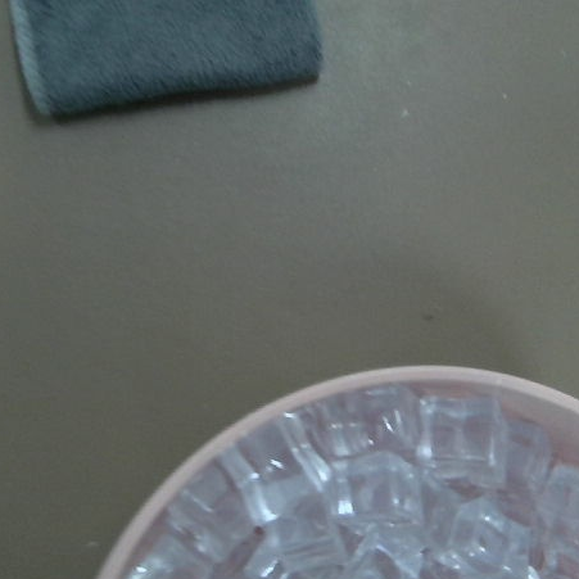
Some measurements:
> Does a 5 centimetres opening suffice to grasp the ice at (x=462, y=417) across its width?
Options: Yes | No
Yes
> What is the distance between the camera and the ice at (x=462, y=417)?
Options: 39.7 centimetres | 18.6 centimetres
18.6 centimetres
